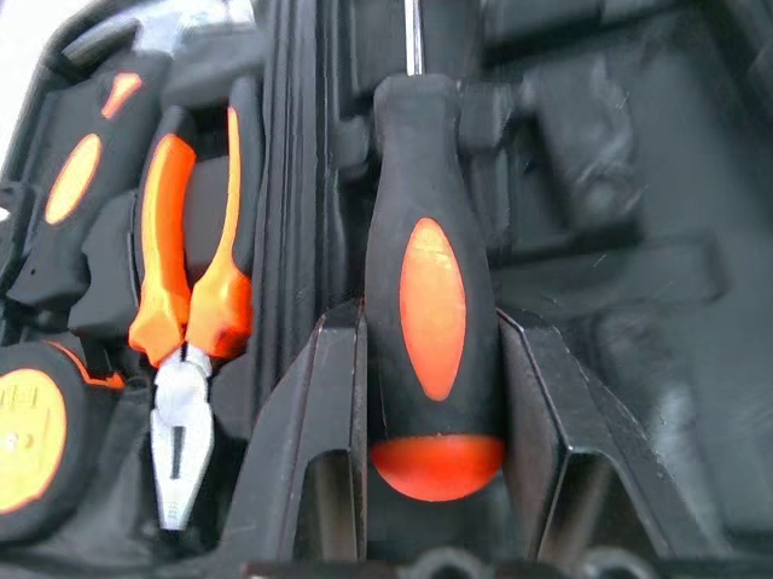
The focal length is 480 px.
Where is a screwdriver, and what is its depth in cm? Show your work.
Position in the image: (430, 314)
Edge pixels: (367, 253), (484, 247)
Apparent size = sqrt((484 - 367)**2 + (253 - 247)**2) = 117 px
Real size ~ 2.1 cm
Depth = focal length * real size / apparent size = 480 * 2.1 / 117 = 8.6 cm
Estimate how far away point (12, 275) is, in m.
0.179
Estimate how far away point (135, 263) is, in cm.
16.2
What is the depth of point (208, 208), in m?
0.164
